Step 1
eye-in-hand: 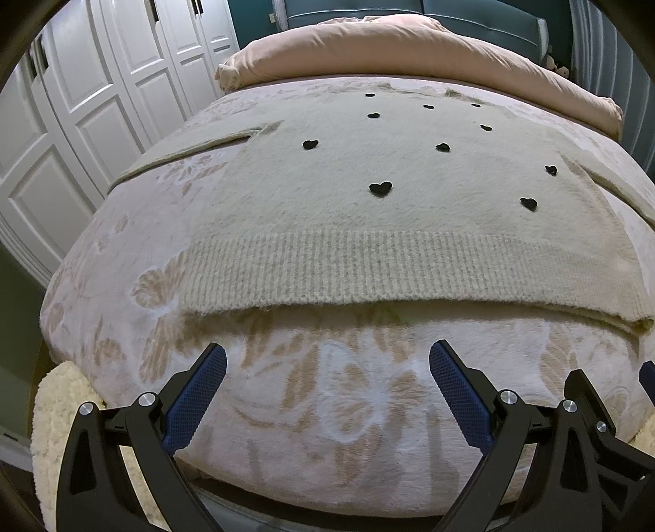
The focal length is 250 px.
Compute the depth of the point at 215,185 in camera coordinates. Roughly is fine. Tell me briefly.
Estimated at 0.27 m.
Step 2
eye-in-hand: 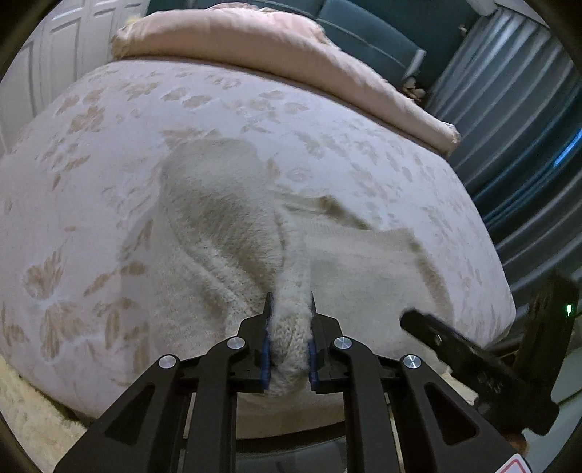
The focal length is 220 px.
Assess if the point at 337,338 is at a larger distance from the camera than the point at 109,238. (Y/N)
N
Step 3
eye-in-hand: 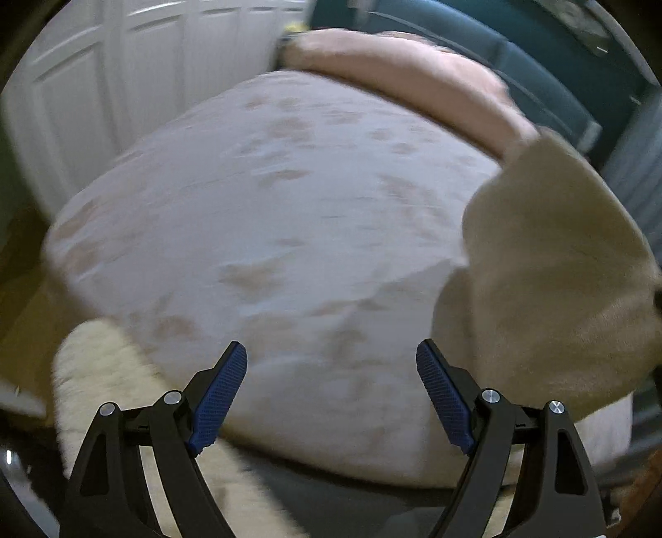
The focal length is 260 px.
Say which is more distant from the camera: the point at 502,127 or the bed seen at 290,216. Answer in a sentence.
The point at 502,127 is further.
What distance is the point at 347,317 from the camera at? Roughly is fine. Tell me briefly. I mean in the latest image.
Estimated at 0.27 m.
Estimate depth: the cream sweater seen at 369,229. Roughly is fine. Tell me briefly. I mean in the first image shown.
0.19 m or so.
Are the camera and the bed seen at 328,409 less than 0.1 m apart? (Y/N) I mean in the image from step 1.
N
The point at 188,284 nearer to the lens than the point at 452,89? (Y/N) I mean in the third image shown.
Y
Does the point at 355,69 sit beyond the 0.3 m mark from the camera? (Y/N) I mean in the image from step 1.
Y
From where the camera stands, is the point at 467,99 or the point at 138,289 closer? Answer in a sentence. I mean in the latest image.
The point at 138,289 is closer.
